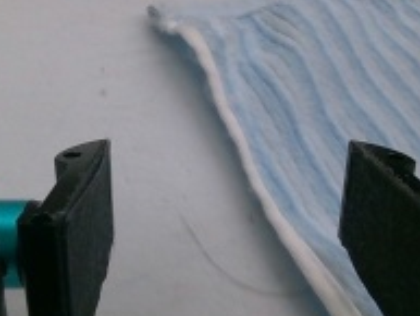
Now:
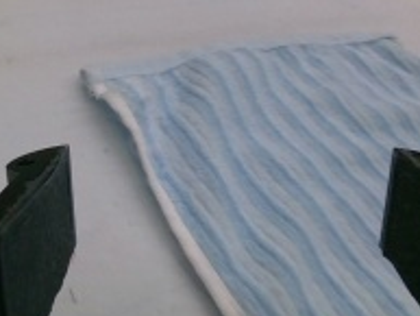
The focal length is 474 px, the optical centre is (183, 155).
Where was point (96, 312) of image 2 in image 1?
hidden
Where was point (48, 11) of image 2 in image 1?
out of view
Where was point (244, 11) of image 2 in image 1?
out of view
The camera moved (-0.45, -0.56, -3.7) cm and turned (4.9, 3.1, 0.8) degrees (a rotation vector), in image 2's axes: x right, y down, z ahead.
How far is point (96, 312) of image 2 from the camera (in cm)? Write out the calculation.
In image 1: hidden, so can't triangulate
Depth by eye: about 16.0 cm
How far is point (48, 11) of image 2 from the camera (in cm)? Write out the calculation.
In image 1: out of view, so can't triangulate
Depth by eye: about 27.6 cm
